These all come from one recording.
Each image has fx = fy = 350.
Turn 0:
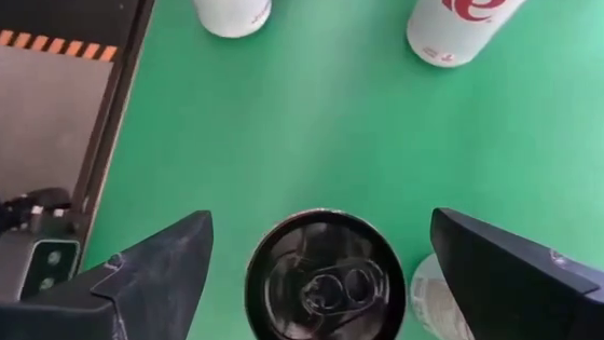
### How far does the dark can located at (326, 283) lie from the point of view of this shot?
0.116m

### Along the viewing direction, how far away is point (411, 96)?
0.297m

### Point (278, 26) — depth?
0.311m

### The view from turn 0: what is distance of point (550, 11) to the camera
0.315m

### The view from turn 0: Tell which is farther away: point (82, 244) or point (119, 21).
Point (119, 21)

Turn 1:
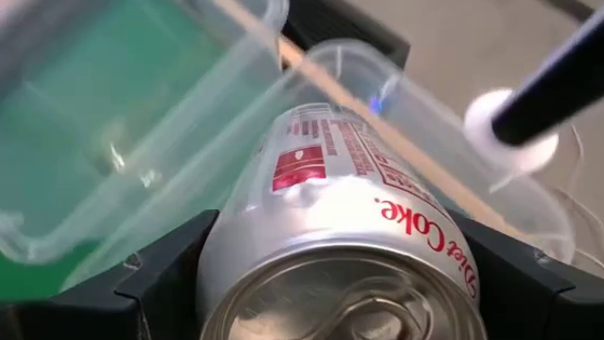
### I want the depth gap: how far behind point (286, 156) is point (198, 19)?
0.327m

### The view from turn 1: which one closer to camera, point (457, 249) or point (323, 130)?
Point (457, 249)

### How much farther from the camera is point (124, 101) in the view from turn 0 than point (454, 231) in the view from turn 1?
0.217m

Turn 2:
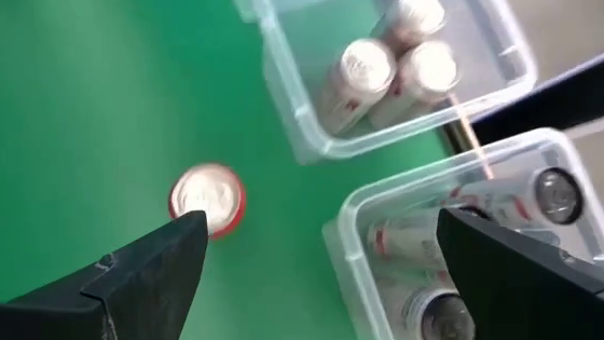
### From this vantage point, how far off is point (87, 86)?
0.402m

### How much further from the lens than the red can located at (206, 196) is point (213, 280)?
0.099m

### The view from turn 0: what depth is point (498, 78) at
0.301m

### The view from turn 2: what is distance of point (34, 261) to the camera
0.356m

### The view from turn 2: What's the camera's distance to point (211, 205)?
0.290m

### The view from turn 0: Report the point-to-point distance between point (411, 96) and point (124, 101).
0.243m

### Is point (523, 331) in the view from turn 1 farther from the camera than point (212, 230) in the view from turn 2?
No

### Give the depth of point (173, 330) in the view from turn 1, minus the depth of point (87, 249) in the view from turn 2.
-0.296m

